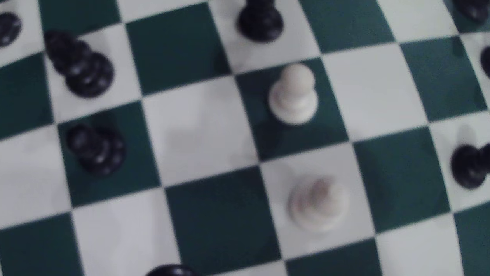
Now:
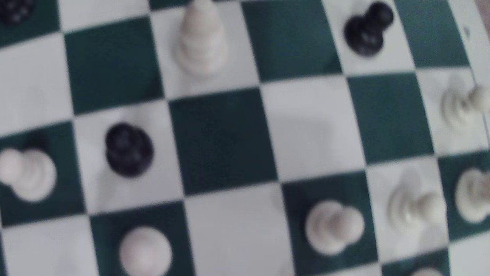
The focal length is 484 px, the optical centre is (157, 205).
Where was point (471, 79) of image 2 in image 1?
out of view
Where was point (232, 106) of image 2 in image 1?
[348, 260]
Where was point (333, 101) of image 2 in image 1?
[441, 241]
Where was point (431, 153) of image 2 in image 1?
out of view
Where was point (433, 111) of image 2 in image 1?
out of view
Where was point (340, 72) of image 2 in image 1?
[448, 207]
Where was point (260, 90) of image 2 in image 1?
[375, 240]
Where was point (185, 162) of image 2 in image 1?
out of view
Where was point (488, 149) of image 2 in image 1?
out of view
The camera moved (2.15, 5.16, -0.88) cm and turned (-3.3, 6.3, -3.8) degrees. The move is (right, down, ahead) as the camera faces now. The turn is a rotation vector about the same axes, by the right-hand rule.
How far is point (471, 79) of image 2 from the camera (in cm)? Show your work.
Same point in image 1: out of view, so can't triangulate
Estimated depth ≈ 16.7 cm
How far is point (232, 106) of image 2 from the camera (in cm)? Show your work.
Same point in image 1: (348, 260)
Lens distortion: too large to triangulate
Estimated depth ≈ 17.7 cm
